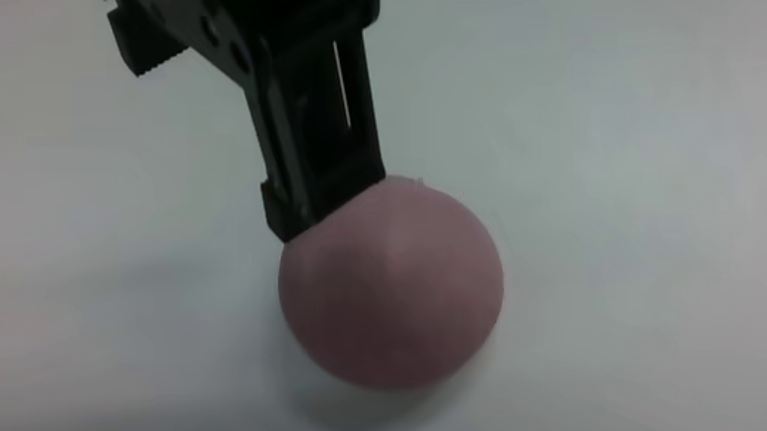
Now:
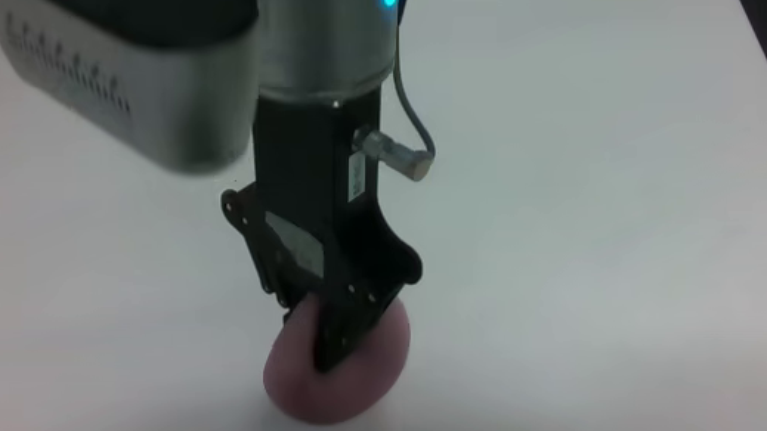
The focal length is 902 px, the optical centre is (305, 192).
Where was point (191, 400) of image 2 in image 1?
[107, 362]
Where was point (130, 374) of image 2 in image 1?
[18, 316]
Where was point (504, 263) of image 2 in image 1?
[608, 167]
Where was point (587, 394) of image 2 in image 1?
[730, 387]
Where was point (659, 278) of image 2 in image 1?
out of view
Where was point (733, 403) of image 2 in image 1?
out of view
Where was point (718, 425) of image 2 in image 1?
out of view
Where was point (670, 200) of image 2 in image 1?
out of view
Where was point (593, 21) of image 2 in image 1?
out of view
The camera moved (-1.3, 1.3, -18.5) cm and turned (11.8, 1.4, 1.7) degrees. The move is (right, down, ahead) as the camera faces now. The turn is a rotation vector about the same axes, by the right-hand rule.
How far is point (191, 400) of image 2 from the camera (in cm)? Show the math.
In image 1: (107, 362)
Lens distortion: small
Corrected for the turn = (107, 362) rotated by (-11.8, -1.4, -1.7) degrees = (79, 574)
Parallax in y = 574 - 400 = 174 px
Pixels from centre = 574 - 192 = 382 px
Depth = (focal length * move down - pixels from centre * move ahead) / parallax = (902 * 1.3 - 382 * (-18.5)) / 174 = (1172.6 - (-7067)) / 174 = 8239.6 / 174 = 47.4 cm
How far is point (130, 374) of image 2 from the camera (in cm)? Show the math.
In image 1: (18, 316)
Lens distortion: small
Corrected for the turn = (18, 316) rotated by (-11.8, -1.4, -1.7) degrees = (-16, 525)
Parallax in y = 525 - 374 = 151 px
Pixels from centre = 525 - 192 = 333 px
Depth = (focal length * move down - pixels from centre * move ahead) / parallax = (902 * 1.3 - 333 * (-18.5)) / 151 = (1172.6 - (-6160.5)) / 151 = 7333.1 / 151 = 48.6 cm
